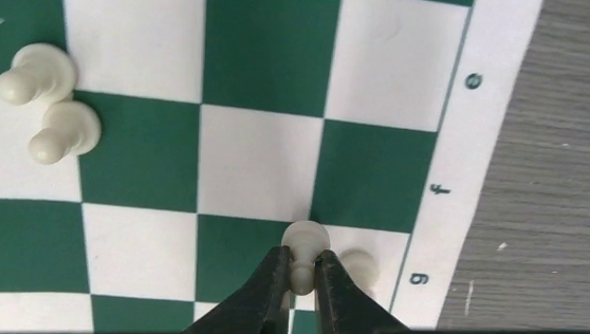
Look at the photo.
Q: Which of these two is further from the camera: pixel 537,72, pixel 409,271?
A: Pixel 409,271
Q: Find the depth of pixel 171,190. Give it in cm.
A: 14.9 centimeters
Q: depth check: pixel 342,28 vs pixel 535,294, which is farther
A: Pixel 535,294
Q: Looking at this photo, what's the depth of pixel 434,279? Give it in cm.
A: 16.7 centimeters
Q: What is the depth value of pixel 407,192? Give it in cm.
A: 15.2 centimeters
